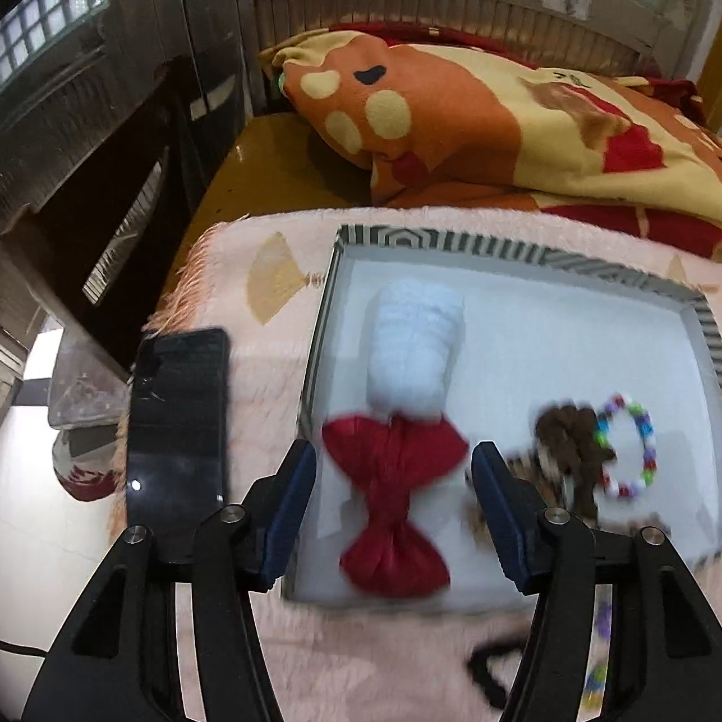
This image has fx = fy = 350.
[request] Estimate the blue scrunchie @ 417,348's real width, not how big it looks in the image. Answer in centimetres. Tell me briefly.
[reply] Width-wise, the blue scrunchie @ 417,348 comes in at 4.4 centimetres.
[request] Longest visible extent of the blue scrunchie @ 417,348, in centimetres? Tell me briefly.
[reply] Lengthwise, the blue scrunchie @ 417,348 comes in at around 7.4 centimetres.
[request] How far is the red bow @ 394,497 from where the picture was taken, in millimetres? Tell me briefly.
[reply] Along the camera's viewing axis, the red bow @ 394,497 is 158 millimetres out.
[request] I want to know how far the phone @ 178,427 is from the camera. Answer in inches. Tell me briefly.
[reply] In camera coordinates, the phone @ 178,427 has a depth of 7.1 inches.
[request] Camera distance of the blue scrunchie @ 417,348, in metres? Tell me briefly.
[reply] The camera sees the blue scrunchie @ 417,348 at a depth of 0.173 metres.
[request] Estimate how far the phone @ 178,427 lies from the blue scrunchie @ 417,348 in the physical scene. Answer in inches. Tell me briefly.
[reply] A straight line from the blue scrunchie @ 417,348 to the phone @ 178,427 would be 5.9 inches long.
